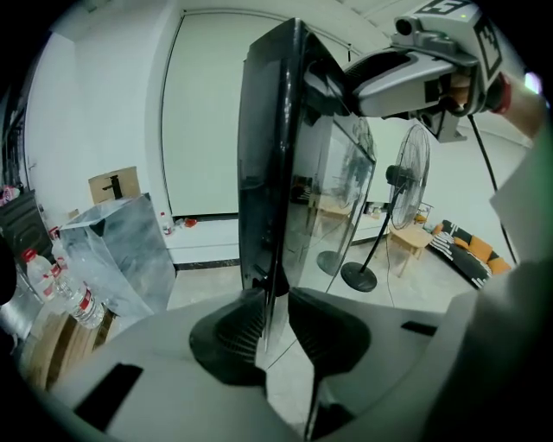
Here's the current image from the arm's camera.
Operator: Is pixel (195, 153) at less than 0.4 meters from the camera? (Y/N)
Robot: N
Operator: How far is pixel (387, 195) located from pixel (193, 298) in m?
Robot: 2.92 meters
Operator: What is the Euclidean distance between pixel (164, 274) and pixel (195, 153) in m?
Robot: 1.04 meters
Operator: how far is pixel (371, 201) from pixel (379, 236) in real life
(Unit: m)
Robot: 0.97 meters
